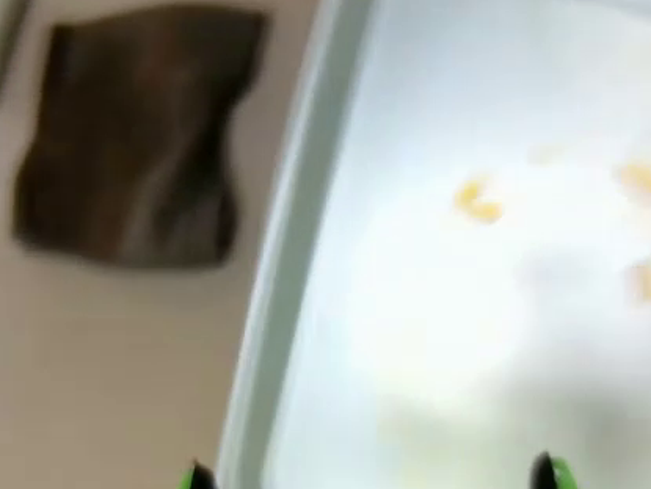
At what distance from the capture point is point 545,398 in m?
0.24

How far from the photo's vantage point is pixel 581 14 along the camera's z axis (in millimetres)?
251

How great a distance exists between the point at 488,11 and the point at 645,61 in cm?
8.2

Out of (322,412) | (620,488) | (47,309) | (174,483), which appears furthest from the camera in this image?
(47,309)

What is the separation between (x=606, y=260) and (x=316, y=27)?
0.19 m

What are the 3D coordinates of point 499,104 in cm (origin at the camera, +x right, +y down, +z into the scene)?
(8.2, -6.9, 26.2)

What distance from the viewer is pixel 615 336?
23.6 cm

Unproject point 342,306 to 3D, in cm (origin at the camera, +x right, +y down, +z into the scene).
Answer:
(0.8, 3.0, 28.0)

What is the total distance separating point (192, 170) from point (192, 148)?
12mm

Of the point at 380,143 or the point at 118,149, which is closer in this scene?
the point at 380,143

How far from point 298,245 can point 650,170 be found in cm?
17.2

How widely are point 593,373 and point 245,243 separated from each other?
0.615 feet

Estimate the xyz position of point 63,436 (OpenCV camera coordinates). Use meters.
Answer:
(-0.183, 0.128, 0.353)

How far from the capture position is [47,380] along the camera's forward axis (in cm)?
35.8

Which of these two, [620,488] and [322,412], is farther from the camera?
[322,412]

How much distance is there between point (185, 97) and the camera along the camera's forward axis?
0.990 ft

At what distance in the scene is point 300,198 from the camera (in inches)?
10.73

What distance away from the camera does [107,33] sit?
1.120ft

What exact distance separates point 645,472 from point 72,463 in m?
0.35

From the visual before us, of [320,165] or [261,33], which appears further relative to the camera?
[261,33]

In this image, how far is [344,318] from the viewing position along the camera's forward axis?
0.28 meters

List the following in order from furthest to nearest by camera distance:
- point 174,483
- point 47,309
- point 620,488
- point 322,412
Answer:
point 47,309 → point 174,483 → point 322,412 → point 620,488

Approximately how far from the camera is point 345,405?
0.28 m
